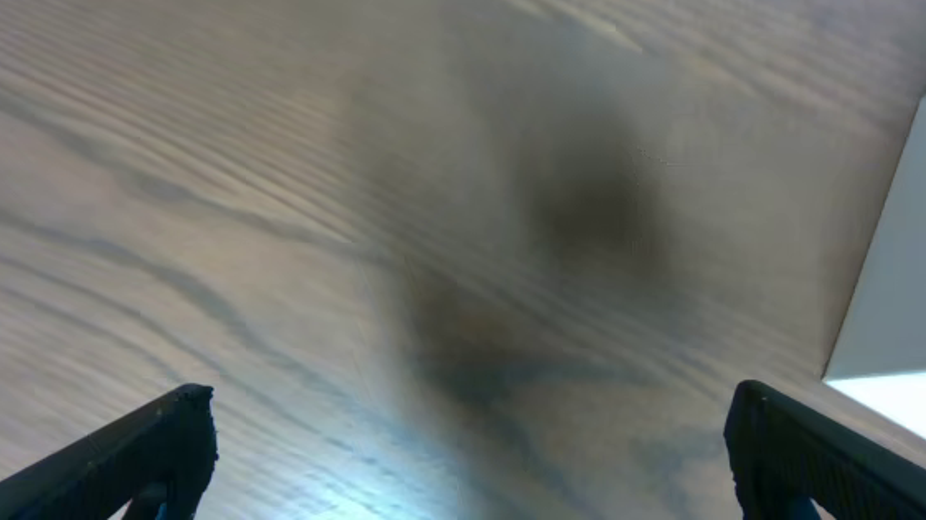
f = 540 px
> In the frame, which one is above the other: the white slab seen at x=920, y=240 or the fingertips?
the white slab seen at x=920, y=240
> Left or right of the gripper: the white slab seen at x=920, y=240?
right
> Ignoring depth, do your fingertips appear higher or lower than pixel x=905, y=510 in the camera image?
higher
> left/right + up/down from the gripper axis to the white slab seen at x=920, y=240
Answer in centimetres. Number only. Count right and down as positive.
[21.6, 4.4]
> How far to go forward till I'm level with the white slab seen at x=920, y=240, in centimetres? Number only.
14.9
